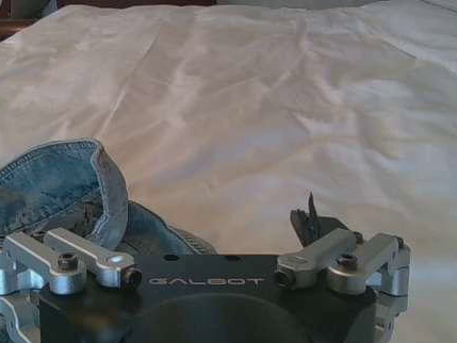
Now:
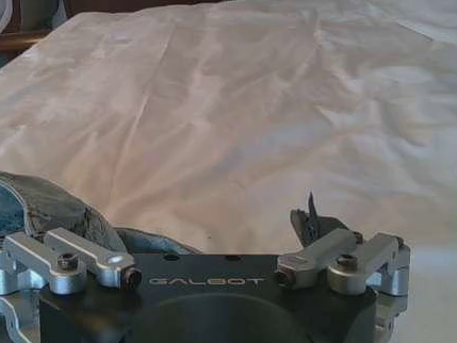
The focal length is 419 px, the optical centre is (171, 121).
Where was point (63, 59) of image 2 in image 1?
[45, 48]
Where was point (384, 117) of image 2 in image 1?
[360, 129]
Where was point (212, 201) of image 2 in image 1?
[179, 200]
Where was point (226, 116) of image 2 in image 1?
[203, 116]
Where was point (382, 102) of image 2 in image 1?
[361, 114]
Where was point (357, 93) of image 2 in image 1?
[336, 103]
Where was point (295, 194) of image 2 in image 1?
[264, 198]
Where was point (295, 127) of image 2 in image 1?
[271, 132]
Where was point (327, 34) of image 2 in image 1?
[313, 45]
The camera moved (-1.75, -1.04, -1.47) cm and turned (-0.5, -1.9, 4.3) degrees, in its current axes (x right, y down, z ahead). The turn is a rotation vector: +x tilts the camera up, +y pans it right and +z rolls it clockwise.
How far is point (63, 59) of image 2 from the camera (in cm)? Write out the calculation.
Same point in image 1: (45, 48)
Lens distortion: small
Without the rotation = (45, 48) rotated by (0.5, 1.9, -4.3) degrees = (55, 54)
Disparity in x = 55 - 63 = -8 px, too small to triangulate
Depth ≈ 109.6 cm
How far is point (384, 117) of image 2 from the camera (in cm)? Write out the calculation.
Same point in image 1: (360, 129)
Lens distortion: small
Without the rotation = (360, 129) rotated by (0.5, 1.9, -4.3) degrees = (377, 110)
Disparity in x = 377 - 384 = -7 px, too small to triangulate
Depth ≈ 61.4 cm
